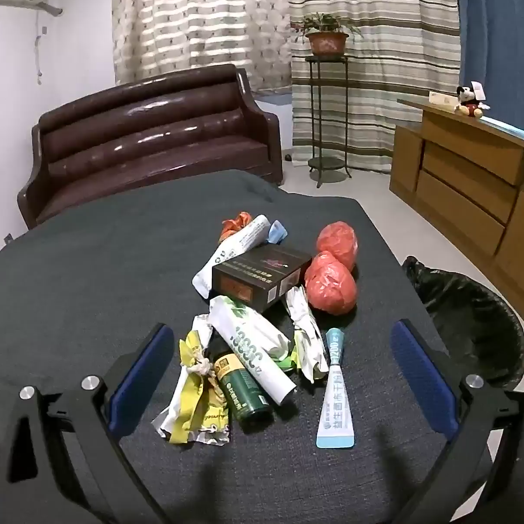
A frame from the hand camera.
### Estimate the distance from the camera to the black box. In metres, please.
The distance from the camera to the black box comes out to 0.19 metres.

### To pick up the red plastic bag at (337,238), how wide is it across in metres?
Measured across, the red plastic bag at (337,238) comes to 0.03 metres.

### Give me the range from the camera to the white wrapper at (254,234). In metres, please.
The white wrapper at (254,234) is at a depth of 0.24 metres.

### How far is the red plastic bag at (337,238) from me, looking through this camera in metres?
Seen from the camera, the red plastic bag at (337,238) lies at a depth of 0.22 metres.

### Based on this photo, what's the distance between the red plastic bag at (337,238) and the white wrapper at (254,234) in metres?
Between the red plastic bag at (337,238) and the white wrapper at (254,234), the distance is 0.08 metres.

